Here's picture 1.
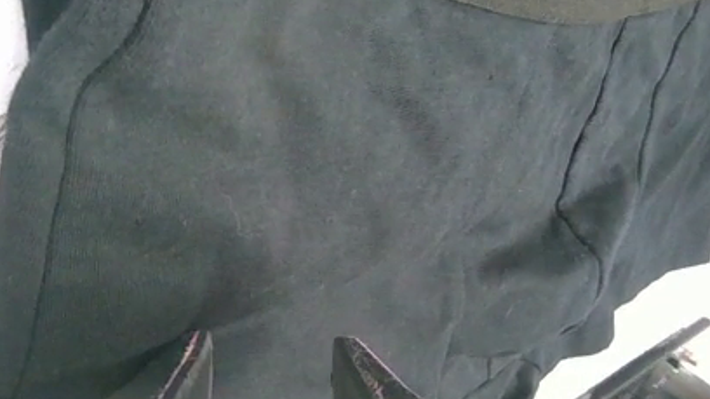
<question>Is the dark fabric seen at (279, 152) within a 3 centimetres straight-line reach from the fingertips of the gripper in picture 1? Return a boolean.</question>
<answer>false</answer>
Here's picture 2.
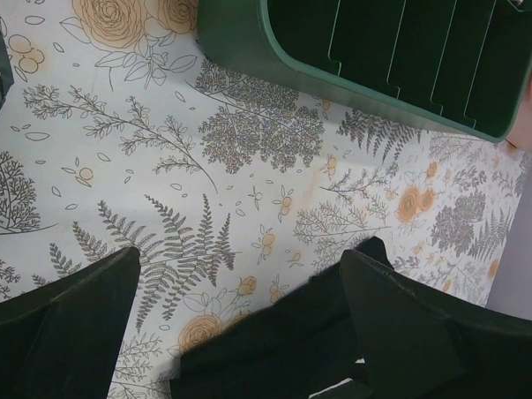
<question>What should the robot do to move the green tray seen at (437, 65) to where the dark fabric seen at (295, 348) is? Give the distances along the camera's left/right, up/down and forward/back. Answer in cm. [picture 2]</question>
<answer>left: 9.7 centimetres, down: 23.8 centimetres and forward: 6.4 centimetres</answer>
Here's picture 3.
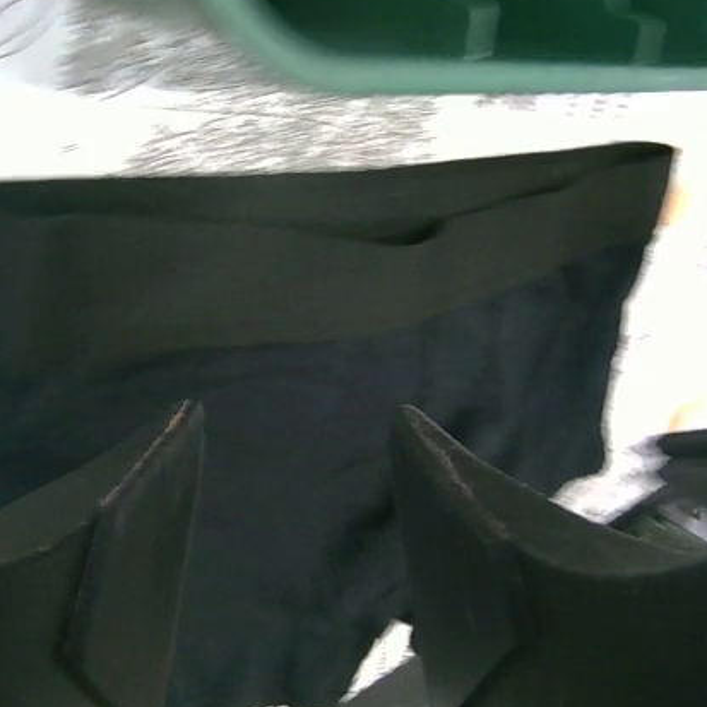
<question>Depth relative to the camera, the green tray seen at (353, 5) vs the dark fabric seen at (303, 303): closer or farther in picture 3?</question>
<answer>closer</answer>
